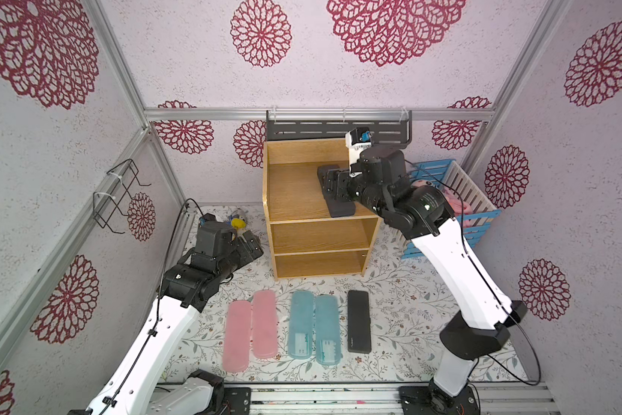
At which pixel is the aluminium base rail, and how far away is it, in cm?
(362, 405), 76.0 cm
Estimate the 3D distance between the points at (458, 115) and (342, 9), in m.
0.515
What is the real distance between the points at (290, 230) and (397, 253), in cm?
43.7
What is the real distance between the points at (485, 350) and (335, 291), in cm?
55.3
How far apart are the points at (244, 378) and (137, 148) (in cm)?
79.9
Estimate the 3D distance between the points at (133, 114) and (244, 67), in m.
0.403
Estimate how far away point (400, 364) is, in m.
0.821
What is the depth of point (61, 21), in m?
0.648
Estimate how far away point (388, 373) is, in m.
0.809
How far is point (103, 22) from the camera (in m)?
0.740
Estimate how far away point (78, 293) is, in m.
0.700
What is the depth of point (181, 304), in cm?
45.2
